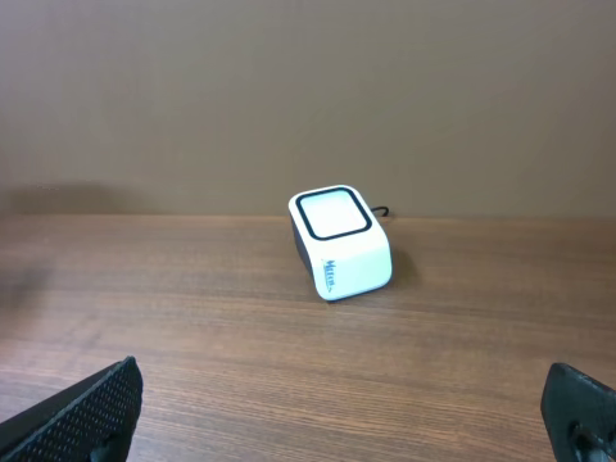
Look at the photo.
Along where the gripper points, the separation between its tips and the white barcode scanner located at column 342, row 243 is 32.7 centimeters.
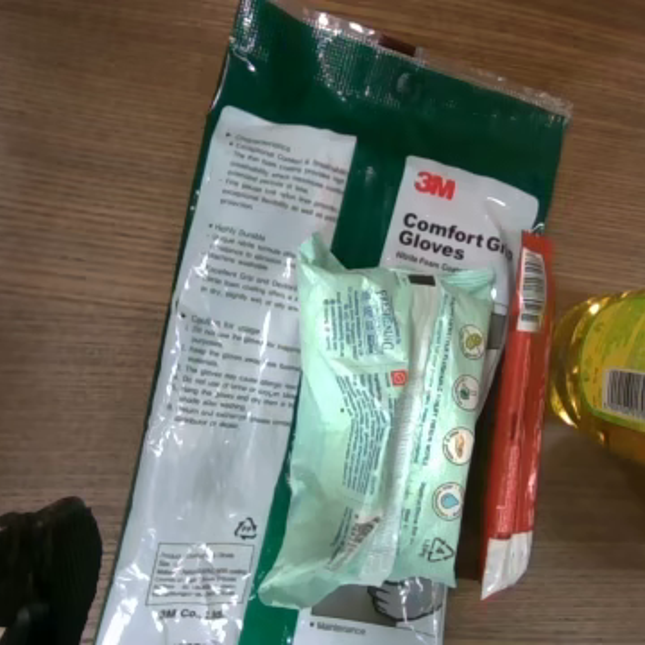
Along where the gripper points, the separation between its tips and the pale green wipes pack located at column 395, row 323 is 10.4 centimeters.
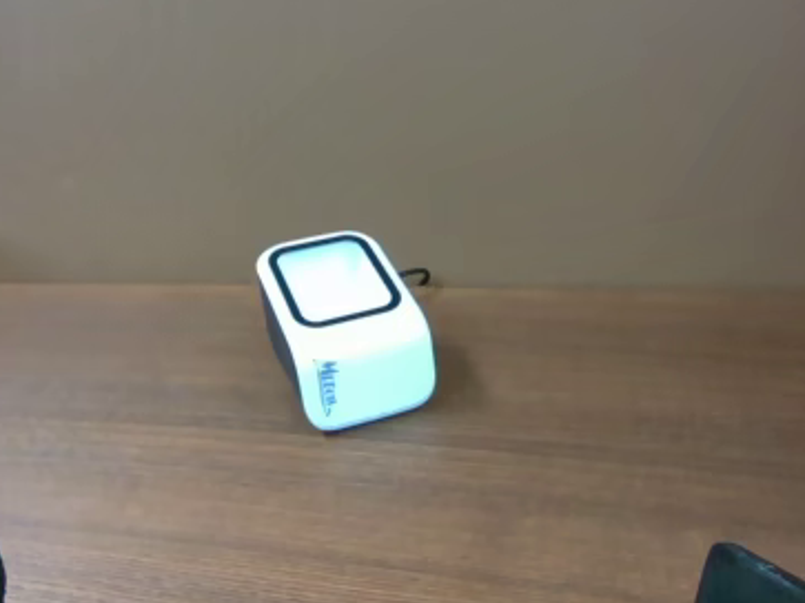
Along where the gripper points, the separation between its tips and the white barcode scanner located at column 349, row 333 is 32.5 centimeters.
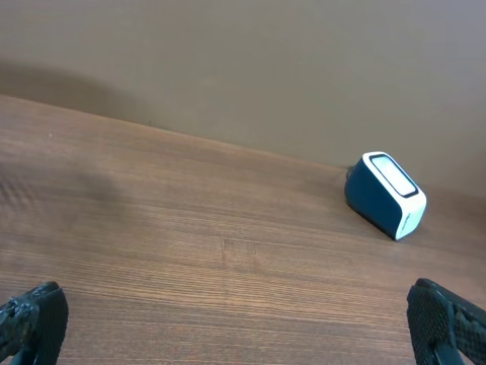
Along where the gripper points, the separation between its tips and the white barcode scanner located at column 384, row 196 is 35.6 centimeters.
